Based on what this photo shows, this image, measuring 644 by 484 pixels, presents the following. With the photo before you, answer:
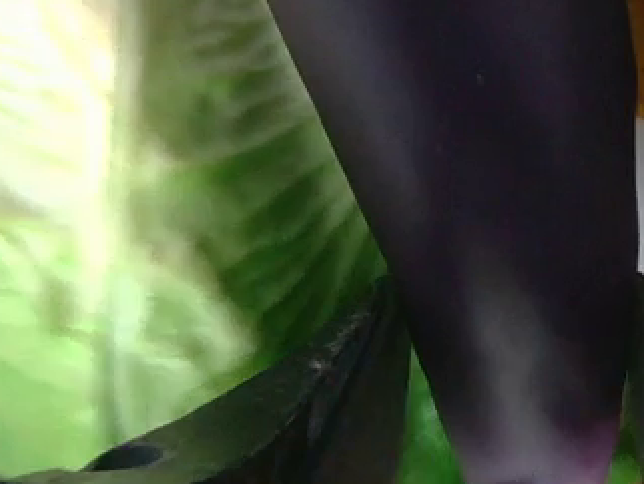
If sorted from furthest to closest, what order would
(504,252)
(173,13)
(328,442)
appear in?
(173,13) > (504,252) > (328,442)

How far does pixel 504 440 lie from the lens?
0.133 metres

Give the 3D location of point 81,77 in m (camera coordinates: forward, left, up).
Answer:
(0.146, 0.036, 0.026)

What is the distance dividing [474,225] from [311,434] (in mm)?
41

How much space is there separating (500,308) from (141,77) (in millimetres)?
68

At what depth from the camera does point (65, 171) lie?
5.91 inches

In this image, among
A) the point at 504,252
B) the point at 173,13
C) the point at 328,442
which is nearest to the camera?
the point at 328,442

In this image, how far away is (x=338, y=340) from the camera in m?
0.113

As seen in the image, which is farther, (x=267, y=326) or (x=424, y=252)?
(x=267, y=326)

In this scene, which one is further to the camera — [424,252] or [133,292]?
[133,292]

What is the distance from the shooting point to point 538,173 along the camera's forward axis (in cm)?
10.9

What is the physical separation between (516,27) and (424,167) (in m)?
0.021

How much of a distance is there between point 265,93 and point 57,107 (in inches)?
1.26

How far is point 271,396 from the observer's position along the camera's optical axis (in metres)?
0.096

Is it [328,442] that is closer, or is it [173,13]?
[328,442]

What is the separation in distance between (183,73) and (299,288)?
0.042 metres

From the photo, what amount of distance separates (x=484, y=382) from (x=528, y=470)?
0.75 inches

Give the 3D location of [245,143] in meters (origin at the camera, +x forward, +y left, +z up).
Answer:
(0.152, 0.012, 0.017)

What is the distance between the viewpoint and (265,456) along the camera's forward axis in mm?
80

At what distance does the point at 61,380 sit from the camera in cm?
15.7

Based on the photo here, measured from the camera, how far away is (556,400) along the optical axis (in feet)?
0.421

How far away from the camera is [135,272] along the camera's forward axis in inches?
5.96

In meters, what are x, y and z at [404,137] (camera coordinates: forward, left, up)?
(0.109, -0.010, 0.013)
